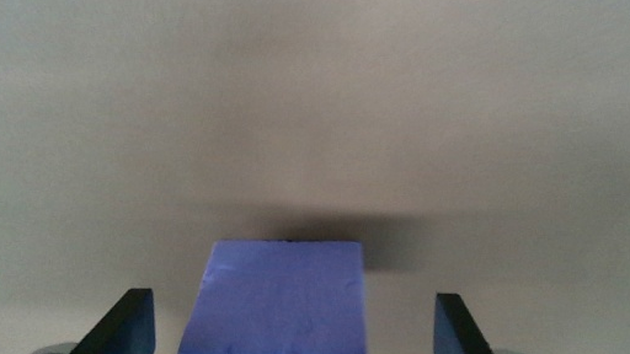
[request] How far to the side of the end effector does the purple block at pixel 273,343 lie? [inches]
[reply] left by 0.2 in
